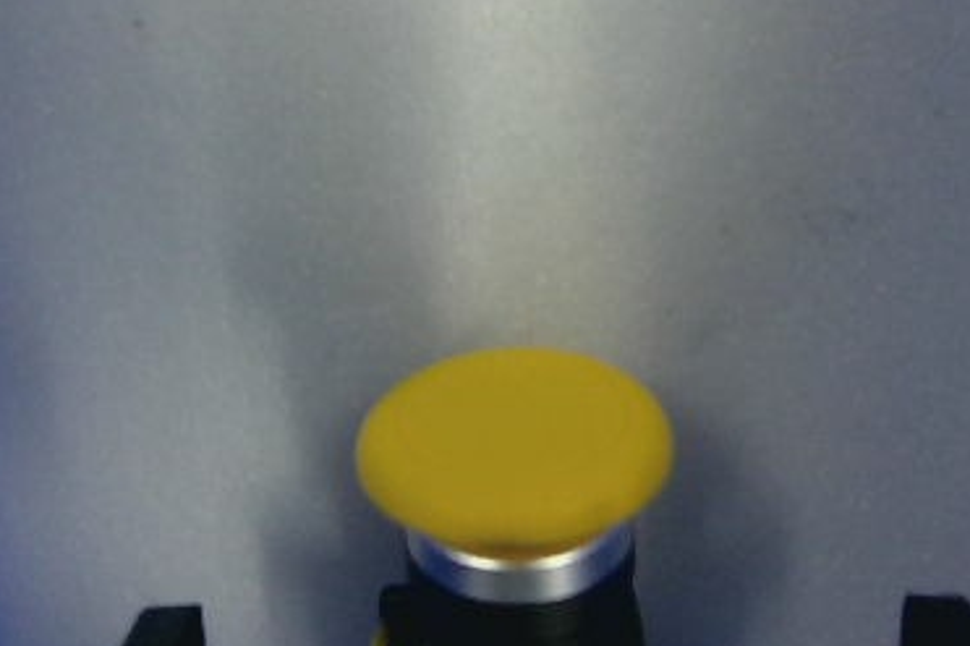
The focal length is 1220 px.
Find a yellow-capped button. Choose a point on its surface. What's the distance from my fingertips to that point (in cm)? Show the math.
Where the fingertips would meet: at (547, 636), depth ≈ 16.0 cm
Yellow-capped button: at (513, 448), depth ≈ 15.0 cm
Forward = object depth - fingertip depth = 15.0 - 16.0 = -1.0 cm
Right of the fingertips ≈ -0.5 cm
Down from the fingertips ≈ -2.7 cm
Distance = √(forward² + right² + down²) = √((-1.0)² + (-0.5)² + (-2.7)²) = 2.9 cm
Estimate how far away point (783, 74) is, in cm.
15.3
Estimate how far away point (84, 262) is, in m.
0.168
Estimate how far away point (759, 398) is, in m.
0.167
